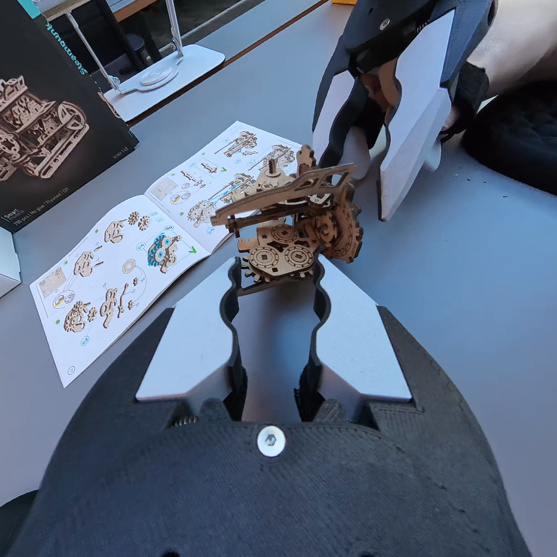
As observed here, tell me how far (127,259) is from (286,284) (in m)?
0.16

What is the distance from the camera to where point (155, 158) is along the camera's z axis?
308mm

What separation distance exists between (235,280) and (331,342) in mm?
62

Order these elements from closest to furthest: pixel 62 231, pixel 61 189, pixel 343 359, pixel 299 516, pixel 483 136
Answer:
1. pixel 299 516
2. pixel 343 359
3. pixel 483 136
4. pixel 62 231
5. pixel 61 189

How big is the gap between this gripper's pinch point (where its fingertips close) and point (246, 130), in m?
0.22

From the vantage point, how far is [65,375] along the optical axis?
18.5cm

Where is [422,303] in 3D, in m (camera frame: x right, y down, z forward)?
(0.094, 0.016, 0.152)

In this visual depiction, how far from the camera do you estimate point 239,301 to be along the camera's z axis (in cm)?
18.3

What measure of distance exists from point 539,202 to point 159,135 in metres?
0.42

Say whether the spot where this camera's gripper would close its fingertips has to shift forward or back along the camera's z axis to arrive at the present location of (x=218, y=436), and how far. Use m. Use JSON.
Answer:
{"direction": "back", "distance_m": 0.102}

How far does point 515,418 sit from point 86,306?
0.31m

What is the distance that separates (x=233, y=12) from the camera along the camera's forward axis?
10.197 ft

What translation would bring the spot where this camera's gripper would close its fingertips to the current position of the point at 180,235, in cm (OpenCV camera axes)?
(-9.5, -2.7, 7.4)

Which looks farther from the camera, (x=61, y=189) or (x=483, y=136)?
(x=61, y=189)

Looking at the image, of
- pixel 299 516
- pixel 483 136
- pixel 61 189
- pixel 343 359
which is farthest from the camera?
pixel 61 189

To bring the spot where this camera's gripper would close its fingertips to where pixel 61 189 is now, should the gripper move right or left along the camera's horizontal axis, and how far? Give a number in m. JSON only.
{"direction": "left", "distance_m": 0.282}

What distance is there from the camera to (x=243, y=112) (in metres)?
0.31

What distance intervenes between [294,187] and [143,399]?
10.3 centimetres

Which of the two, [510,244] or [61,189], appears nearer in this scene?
[510,244]

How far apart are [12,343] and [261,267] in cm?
25.6

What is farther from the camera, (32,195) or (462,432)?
(32,195)

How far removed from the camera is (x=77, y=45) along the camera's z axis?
0.90m

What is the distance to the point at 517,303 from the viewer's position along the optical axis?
0.14 meters

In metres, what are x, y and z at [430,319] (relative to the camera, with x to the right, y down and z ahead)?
(0.096, 0.026, 0.146)

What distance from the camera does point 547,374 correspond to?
0.12 meters

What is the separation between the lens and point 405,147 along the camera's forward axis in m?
0.12

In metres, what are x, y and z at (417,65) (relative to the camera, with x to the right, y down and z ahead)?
(0.073, -0.112, 0.123)
